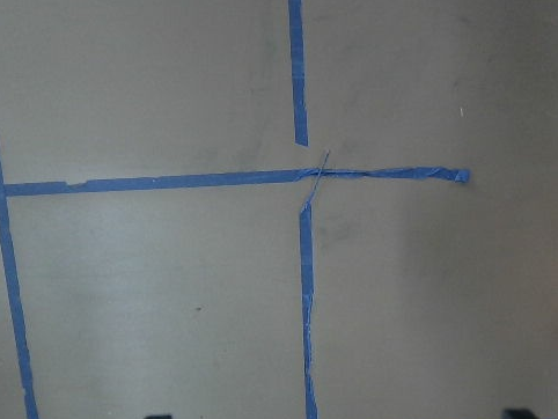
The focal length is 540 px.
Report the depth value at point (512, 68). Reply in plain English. By my estimate, point (512, 68) is 0.422 meters from the camera.
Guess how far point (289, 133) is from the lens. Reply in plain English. The estimated depth of point (289, 133) from the camera is 0.430 meters.
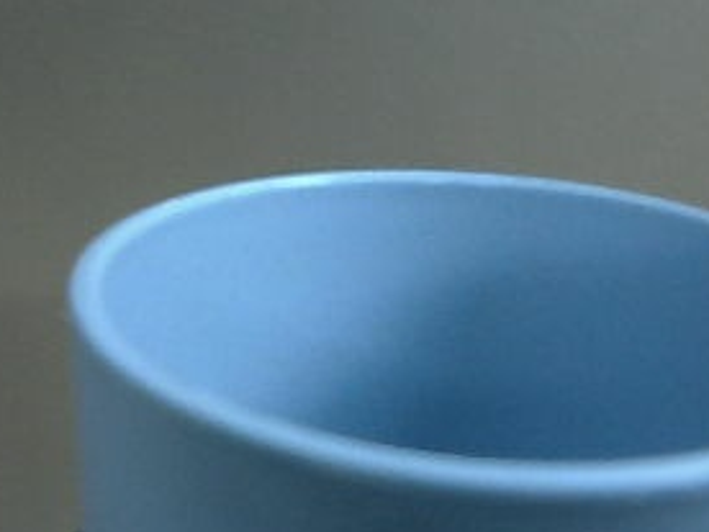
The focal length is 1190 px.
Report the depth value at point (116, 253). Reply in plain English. By my estimate, point (116, 253) is 0.160 meters from the camera.
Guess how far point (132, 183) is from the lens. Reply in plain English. The estimated depth of point (132, 183) from the camera is 0.200 meters.
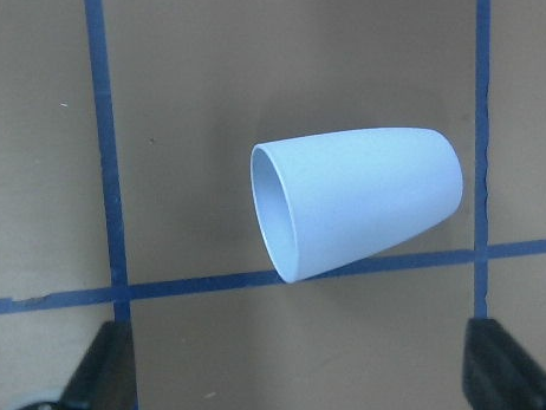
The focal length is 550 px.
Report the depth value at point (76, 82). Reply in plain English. By my estimate, point (76, 82) is 0.317 meters from the camera.
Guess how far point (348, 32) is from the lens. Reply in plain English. The estimated depth of point (348, 32) from the camera is 0.342 meters.
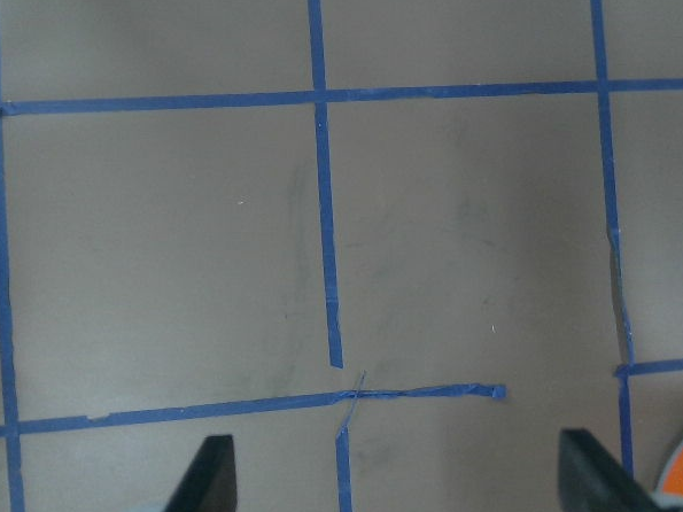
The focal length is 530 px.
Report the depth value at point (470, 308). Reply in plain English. By my estimate, point (470, 308) is 0.428 meters from the camera.
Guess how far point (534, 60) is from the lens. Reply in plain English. The estimated depth of point (534, 60) from the camera is 0.431 meters.
